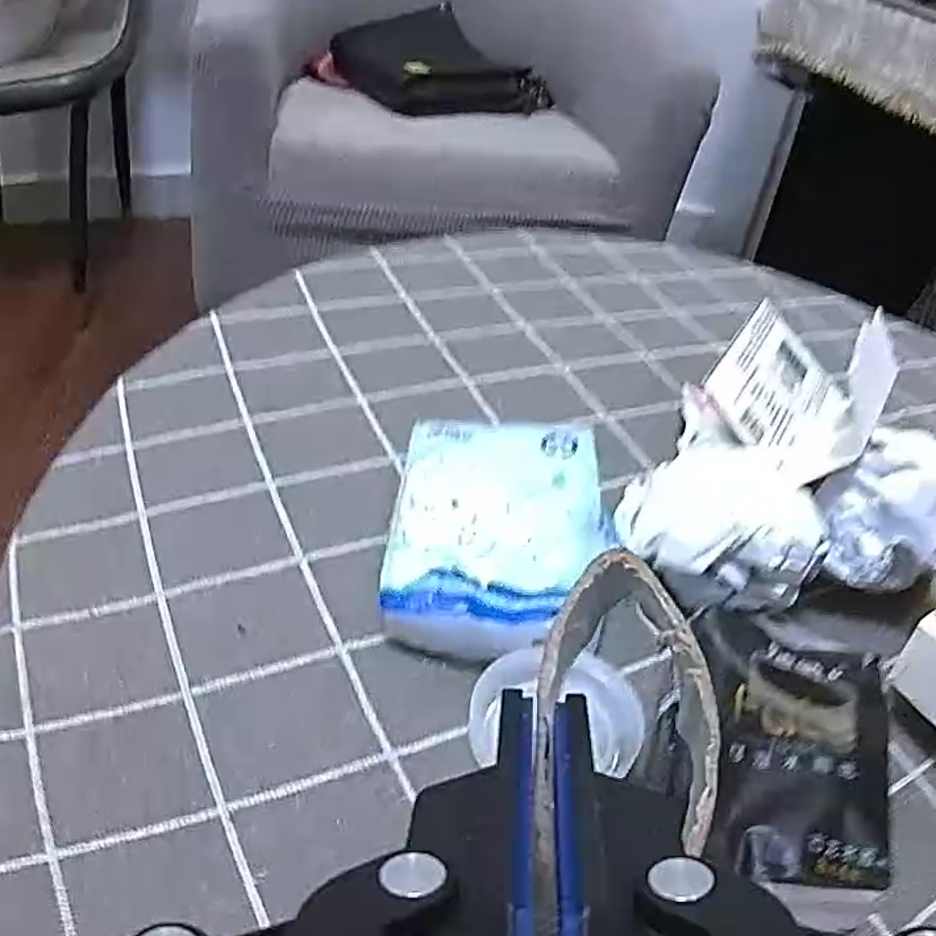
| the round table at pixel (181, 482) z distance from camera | 22.6 cm |
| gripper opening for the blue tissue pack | 6.1 cm |
